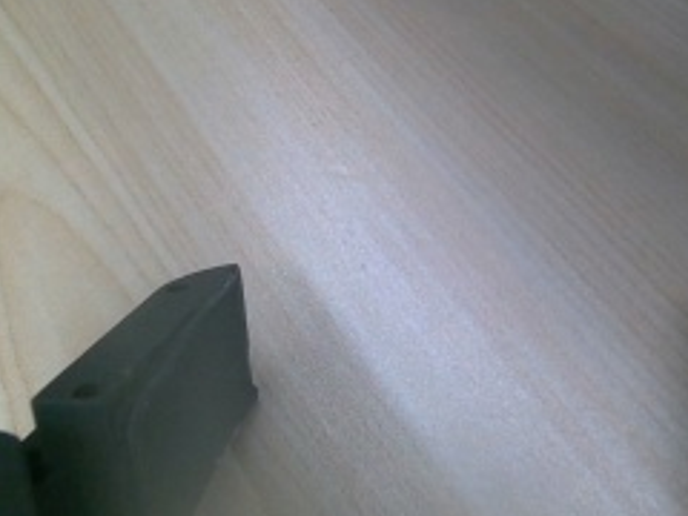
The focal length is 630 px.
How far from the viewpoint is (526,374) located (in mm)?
100

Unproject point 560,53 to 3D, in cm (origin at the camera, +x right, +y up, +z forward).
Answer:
(4.8, 4.6, 13.3)

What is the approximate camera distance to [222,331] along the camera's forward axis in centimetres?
8.3

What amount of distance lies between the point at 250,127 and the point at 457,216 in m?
0.048

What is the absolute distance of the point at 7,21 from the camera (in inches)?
6.34

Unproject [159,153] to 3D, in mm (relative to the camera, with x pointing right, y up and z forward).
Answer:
(-37, 21, 134)

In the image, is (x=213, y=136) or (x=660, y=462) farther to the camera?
(x=213, y=136)

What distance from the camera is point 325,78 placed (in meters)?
0.138

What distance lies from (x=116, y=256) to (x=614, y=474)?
95mm

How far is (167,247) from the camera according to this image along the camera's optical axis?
0.122m

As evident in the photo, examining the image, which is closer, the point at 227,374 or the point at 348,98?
the point at 227,374

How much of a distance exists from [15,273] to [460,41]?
0.101 m

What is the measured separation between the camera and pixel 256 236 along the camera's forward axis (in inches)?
4.76

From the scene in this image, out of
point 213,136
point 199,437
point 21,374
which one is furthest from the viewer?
point 213,136

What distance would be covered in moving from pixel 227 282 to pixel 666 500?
0.071 meters

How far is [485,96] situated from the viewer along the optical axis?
0.426 ft

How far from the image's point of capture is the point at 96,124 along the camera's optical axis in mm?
140

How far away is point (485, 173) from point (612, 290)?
1.32 inches

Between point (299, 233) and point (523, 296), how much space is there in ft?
0.141

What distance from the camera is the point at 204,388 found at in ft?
0.255

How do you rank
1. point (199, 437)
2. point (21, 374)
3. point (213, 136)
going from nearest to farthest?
point (199, 437)
point (21, 374)
point (213, 136)

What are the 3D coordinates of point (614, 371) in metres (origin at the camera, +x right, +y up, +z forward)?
(0.045, -0.019, 0.097)

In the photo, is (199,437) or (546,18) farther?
(546,18)
